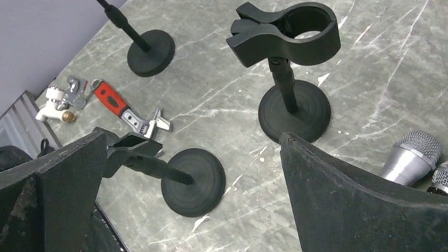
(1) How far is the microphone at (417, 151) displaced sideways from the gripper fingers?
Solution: My estimate is 0.261 m right.
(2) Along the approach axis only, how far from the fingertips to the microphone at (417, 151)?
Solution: Roughly 0.098 m.
